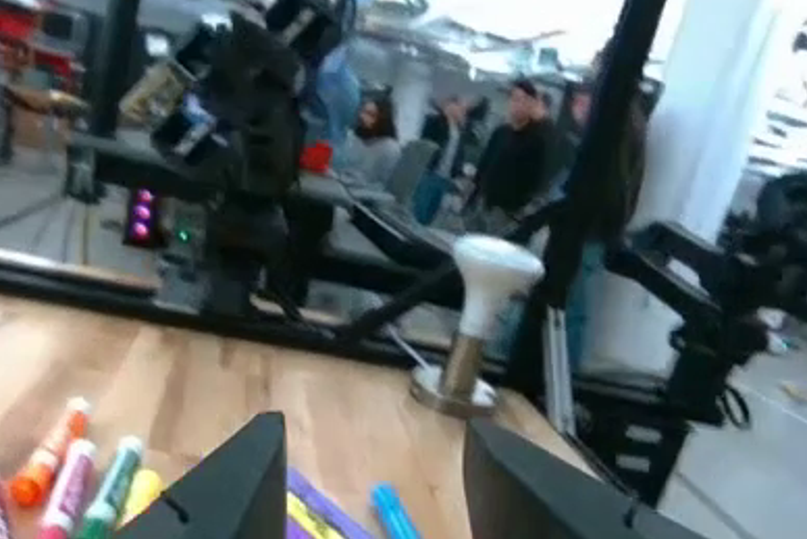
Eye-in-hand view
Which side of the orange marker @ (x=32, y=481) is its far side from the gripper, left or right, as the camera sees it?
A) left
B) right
A
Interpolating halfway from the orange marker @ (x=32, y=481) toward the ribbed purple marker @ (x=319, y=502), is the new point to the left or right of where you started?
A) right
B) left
A
